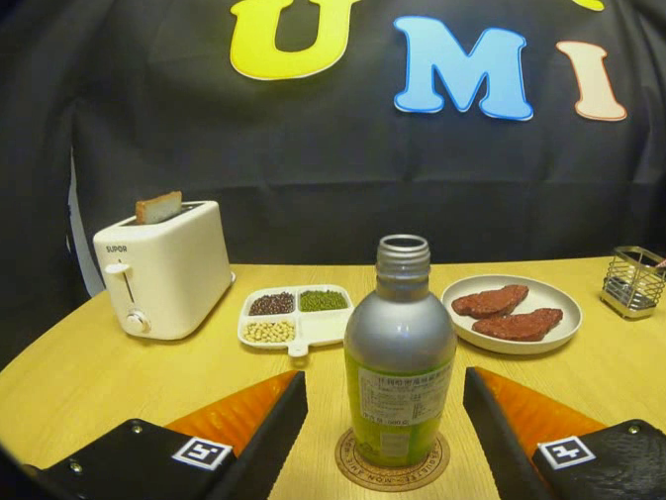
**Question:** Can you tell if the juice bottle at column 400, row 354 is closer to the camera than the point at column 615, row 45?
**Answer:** Yes

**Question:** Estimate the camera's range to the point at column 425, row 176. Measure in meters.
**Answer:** 0.66m

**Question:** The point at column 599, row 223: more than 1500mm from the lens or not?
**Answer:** No

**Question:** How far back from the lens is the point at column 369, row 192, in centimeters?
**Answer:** 68cm

